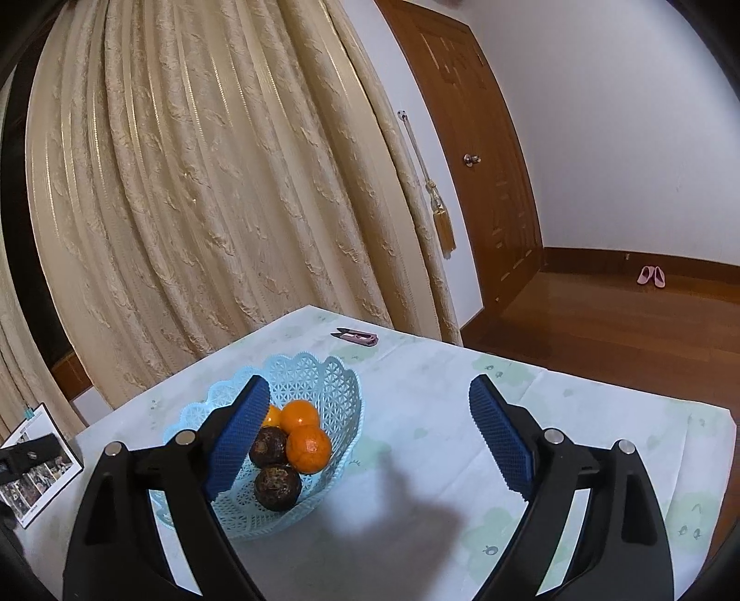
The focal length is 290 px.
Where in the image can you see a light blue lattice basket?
(338, 388)

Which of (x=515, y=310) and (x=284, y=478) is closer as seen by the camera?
(x=284, y=478)

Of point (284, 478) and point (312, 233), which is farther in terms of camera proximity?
point (312, 233)

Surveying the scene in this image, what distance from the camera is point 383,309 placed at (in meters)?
0.95

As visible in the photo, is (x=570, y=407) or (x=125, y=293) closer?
(x=570, y=407)

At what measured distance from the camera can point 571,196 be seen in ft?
5.30

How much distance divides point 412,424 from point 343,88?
965 millimetres

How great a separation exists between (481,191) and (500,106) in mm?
891

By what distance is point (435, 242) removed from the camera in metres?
0.98

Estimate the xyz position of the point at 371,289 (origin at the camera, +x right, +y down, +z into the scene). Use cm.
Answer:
(1.5, -4.4, 91.0)

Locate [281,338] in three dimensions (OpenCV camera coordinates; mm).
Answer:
(-153, 63, 495)

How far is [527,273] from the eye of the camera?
187.5cm

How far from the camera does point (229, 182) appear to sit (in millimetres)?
697

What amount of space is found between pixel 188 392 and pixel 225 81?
2.828 feet

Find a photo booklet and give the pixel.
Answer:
(33, 471)

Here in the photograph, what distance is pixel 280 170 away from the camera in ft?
2.30

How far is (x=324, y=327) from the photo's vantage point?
48.1 cm

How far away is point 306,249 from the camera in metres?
0.79

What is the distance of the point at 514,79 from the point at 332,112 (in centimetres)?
177.6
